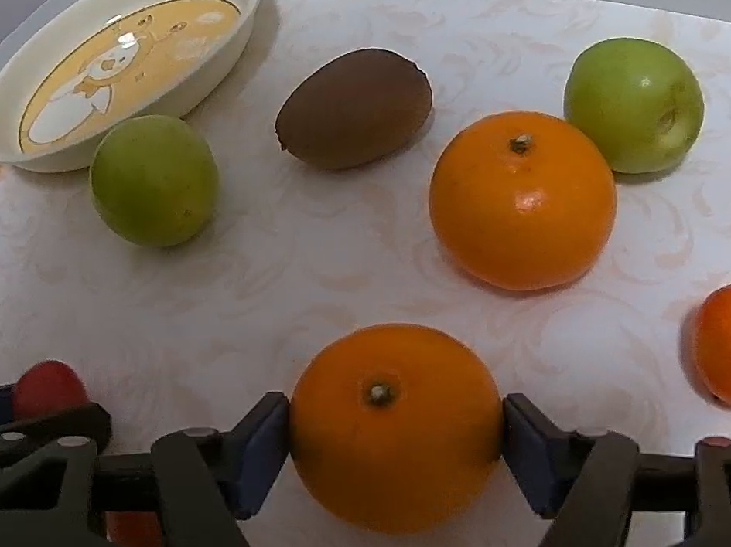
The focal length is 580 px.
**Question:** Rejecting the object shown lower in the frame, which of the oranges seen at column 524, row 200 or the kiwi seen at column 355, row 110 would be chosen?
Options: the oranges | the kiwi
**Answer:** the kiwi

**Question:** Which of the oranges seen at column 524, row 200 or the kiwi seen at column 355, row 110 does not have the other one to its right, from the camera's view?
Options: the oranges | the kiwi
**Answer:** the oranges

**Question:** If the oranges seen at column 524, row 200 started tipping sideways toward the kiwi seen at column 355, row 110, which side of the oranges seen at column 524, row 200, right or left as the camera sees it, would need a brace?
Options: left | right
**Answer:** left

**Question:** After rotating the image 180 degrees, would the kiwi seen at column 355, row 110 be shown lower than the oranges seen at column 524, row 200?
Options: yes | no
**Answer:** yes

